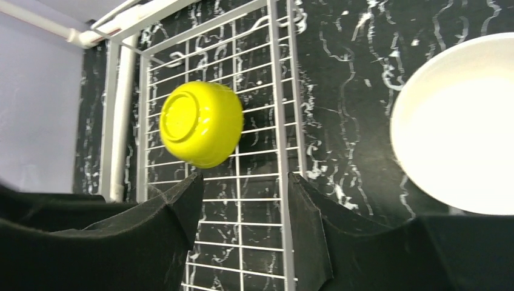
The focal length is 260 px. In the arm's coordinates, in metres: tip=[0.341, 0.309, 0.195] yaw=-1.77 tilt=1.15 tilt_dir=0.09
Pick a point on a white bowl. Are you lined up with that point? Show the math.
White bowl: at (452, 119)
Where the gripper would land if lowered vertically: (334, 187)
Offset right in the image ~ 0.109 m
Offset up in the image ~ 0.040 m
Image right, in the arm's axes = (cos(yaw), sin(yaw)) = (cos(-1.77), sin(-1.77)) = (-0.198, -0.980)
Image up, in the arm's axes = (-sin(yaw), cos(yaw)) = (0.980, -0.198)
Move = offset right * image right + offset up * image up = 0.109 * (-0.198, -0.980) + 0.040 * (0.980, -0.198) = (0.018, -0.115) m
New position = tip + move = (0.341, 0.309) + (0.018, -0.115) = (0.359, 0.194) m
Length of the move = sqrt(0.018**2 + (-0.115)**2) = 0.116 m
Lined up (within 0.02 m)? 0.116 >= 0.02, so no
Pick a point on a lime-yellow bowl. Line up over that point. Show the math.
Lime-yellow bowl: at (200, 121)
Where the gripper would land if lowered vertically: (334, 187)
Offset right in the image ~ -0.115 m
Offset up in the image ~ 0.073 m
Image right, in the arm's axes = (cos(yaw), sin(yaw)) = (cos(-1.77), sin(-1.77)) = (-0.198, -0.980)
Image up, in the arm's axes = (-sin(yaw), cos(yaw)) = (0.980, -0.198)
Move = offset right * image right + offset up * image up = -0.115 * (-0.198, -0.980) + 0.073 * (0.980, -0.198) = (0.094, 0.098) m
New position = tip + move = (0.341, 0.309) + (0.094, 0.098) = (0.435, 0.407) m
Length of the move = sqrt(0.094**2 + 0.098**2) = 0.136 m
Lined up before moving (within 0.02 m)? 0.136 >= 0.02, so no
